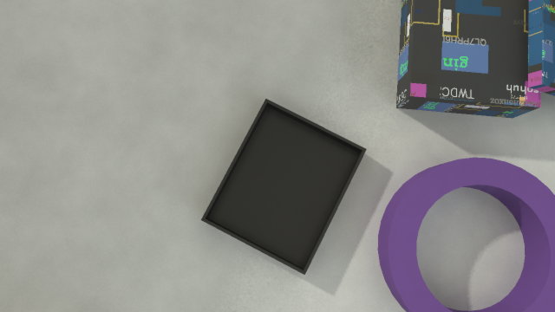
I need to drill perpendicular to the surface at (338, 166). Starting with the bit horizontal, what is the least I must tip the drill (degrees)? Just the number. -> 90
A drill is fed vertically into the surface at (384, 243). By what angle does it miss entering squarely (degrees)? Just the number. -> 89
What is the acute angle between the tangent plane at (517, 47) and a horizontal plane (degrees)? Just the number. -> 0
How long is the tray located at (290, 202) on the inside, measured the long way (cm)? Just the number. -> 8.1
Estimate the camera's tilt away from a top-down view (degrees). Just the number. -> 8
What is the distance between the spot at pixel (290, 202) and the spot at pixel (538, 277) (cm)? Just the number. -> 15.0
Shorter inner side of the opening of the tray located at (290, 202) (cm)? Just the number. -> 6.6
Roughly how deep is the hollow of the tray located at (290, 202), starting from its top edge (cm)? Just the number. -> 1.0
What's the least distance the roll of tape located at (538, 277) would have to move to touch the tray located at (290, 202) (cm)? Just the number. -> 2.9
